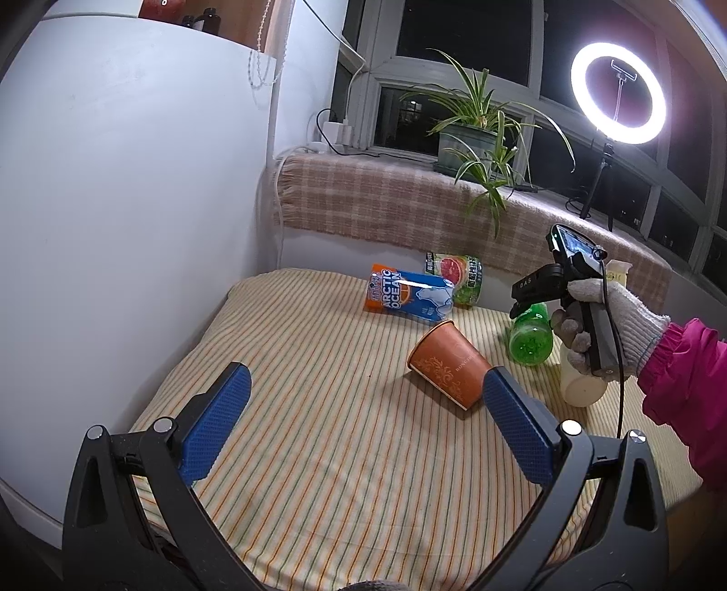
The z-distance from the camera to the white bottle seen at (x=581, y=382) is 0.25 m.
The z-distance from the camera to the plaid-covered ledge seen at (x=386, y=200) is 0.45 m.
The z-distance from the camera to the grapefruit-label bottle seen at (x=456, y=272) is 0.42 m.
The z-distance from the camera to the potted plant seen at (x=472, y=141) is 0.47 m.
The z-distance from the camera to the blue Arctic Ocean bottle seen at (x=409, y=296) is 0.38 m.
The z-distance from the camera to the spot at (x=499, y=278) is 0.48 m.
